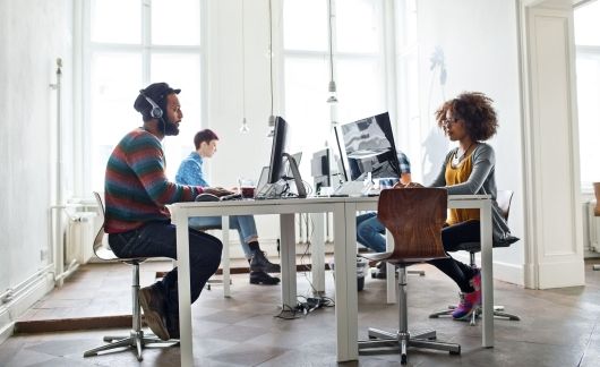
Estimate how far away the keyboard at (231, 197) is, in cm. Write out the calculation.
Endpoints: (219, 198), (242, 196)
Actual size ~ 10.7 cm
Size in the image = sqrt((242 - 219)**2 + (198 - 196)**2) = 23 px
Focal length ~ 550 px
Depth = focal length * actual size / size in the image = 550 * 10.7 / 23 = 255.9 cm
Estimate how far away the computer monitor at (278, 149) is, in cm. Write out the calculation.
Endpoints: (281, 116), (274, 183)
Actual size ~ 32.5 cm
Size in the image = sqrt((281 - 274)**2 + (183 - 116)**2) = 67 px
Depth = focal length * actual size / size in the image = 550 * 32.5 / 67 = 266.8 cm
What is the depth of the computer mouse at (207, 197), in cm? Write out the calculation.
Endpoints: (195, 198), (219, 198)
Actual size ~ 10.8 cm
Size in the image = 219 - 195 = 24 px
Depth = focal length * actual size / size in the image = 550 * 10.8 / 24 = 247.5 cm
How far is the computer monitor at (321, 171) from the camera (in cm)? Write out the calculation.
Endpoints: (316, 151), (318, 193)
Actual size ~ 29.0 cm
Size in the image = sqrt((318 - 316)**2 + (193 - 151)**2) = 42 px
Depth = focal length * actual size / size in the image = 550 * 29.0 / 42 = 379.8 cm
